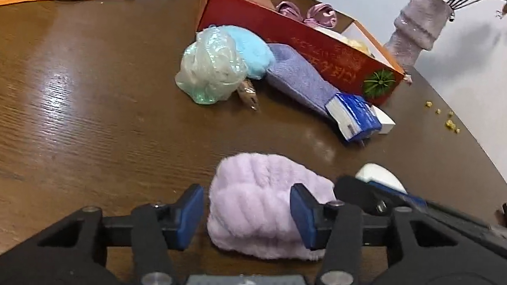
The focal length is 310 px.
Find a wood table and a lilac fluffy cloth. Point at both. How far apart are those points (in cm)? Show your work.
Wood table: pixel (43, 96), depth ≈ 19.7 cm
Lilac fluffy cloth: pixel (270, 207), depth ≈ 15.5 cm
Gap in the image plane ≈ 17.8 cm
Depth gap = 19.7 - 15.5 = 4.2 cm
Distance = √(gap in the image plane² + depth gap²) = √(17.8² + 4.2²) = 18.3 cm
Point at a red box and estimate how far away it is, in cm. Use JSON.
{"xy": [291, 36], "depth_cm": 38.2}
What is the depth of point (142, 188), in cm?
18.4
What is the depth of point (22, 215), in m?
0.129
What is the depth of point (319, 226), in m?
0.103
